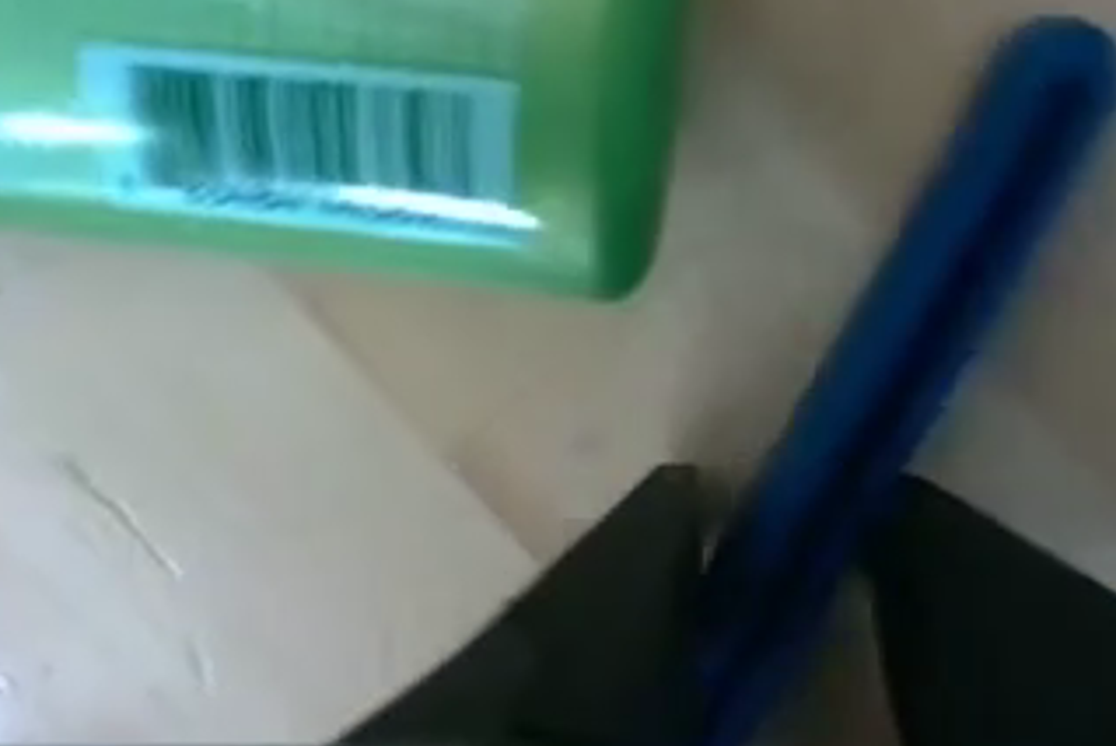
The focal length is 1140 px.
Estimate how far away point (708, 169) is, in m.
0.10
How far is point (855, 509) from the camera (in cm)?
9.9
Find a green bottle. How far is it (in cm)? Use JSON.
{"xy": [131, 12], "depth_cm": 7.4}
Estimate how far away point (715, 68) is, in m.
0.10
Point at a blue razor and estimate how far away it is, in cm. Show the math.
Location: (918, 292)
Endpoints: (706, 703), (1089, 22)
Size in pixels = √((1089 − 706)² + (703 − 22)²) = 781 px
Real size ≈ 6.7 cm
Depth = focal length × real size / size in pixels = 1140 × 6.7 / 781 = 9.8 cm
